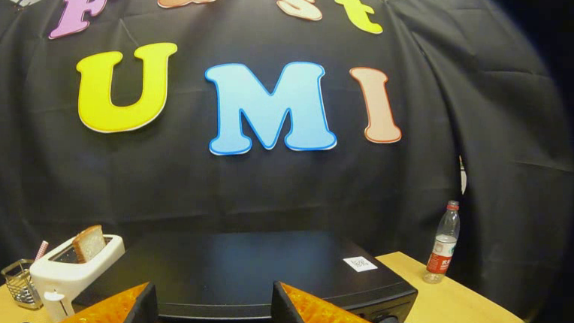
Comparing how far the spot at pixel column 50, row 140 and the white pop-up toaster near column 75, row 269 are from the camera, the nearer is the white pop-up toaster near column 75, row 269.
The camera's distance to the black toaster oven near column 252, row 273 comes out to twenty-two centimetres.
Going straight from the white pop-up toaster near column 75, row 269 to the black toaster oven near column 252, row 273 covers twenty-five centimetres.
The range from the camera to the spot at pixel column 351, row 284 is twenty centimetres.
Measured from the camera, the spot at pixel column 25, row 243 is thirty-five centimetres away.
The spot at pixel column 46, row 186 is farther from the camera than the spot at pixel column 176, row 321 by twenty-eight centimetres.
